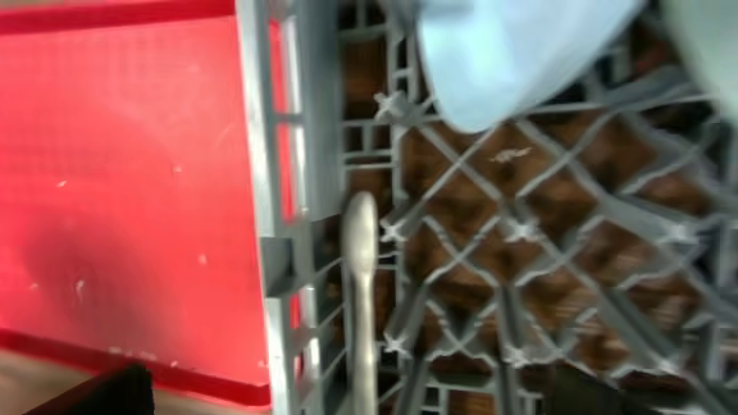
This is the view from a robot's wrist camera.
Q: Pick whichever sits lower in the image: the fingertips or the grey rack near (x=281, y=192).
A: the fingertips
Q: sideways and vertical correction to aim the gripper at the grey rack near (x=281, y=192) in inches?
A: left 1.2, up 0.3
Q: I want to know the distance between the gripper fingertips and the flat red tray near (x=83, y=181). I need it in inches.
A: 13.4
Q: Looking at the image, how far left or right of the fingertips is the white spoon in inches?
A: right 0.4
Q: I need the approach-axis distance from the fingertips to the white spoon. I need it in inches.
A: 5.8
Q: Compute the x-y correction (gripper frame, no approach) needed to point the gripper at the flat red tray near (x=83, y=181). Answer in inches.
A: left 8.7, down 1.4
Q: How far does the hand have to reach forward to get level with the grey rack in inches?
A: 4.3
